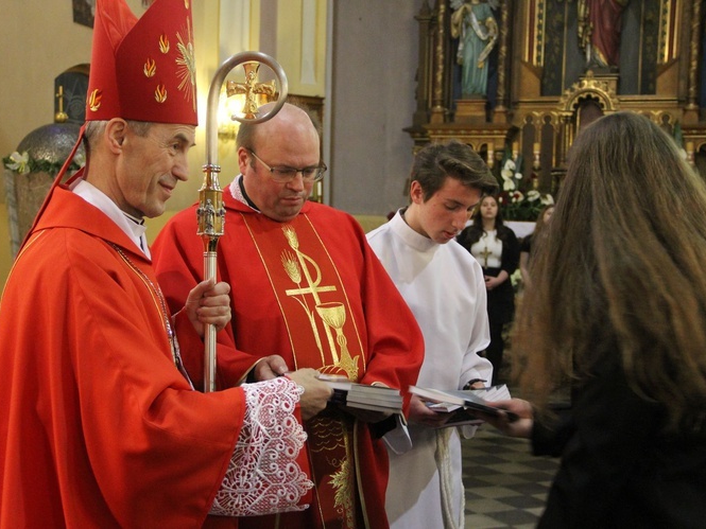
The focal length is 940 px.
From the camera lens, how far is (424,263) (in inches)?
132

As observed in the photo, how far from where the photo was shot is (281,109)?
2774 mm

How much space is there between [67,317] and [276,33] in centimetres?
859

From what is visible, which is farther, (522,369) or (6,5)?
(6,5)

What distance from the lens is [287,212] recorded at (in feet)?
9.37

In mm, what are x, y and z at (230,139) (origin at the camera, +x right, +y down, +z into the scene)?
(-1143, -1173, 8801)

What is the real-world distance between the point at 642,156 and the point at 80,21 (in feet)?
19.8

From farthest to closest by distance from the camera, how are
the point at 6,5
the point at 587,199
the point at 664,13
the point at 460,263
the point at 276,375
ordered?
the point at 664,13, the point at 6,5, the point at 460,263, the point at 276,375, the point at 587,199

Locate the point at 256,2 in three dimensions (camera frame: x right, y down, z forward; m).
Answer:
(-0.98, -2.67, 9.57)

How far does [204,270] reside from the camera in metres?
2.52

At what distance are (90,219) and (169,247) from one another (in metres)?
0.58

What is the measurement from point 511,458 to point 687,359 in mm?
5286

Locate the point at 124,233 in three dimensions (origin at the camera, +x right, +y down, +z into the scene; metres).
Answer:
(-0.53, -0.07, 2.17)

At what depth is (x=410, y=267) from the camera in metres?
3.33

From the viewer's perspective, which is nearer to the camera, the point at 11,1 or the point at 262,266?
the point at 262,266

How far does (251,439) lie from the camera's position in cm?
210

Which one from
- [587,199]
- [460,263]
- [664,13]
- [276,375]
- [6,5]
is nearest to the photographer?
[587,199]

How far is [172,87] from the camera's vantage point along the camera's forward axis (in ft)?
7.44

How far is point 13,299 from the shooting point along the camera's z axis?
2.03 meters

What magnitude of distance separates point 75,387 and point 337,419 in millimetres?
899

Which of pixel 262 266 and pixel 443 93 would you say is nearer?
pixel 262 266

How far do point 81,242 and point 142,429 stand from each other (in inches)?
17.3

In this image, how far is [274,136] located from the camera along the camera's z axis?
9.04 feet
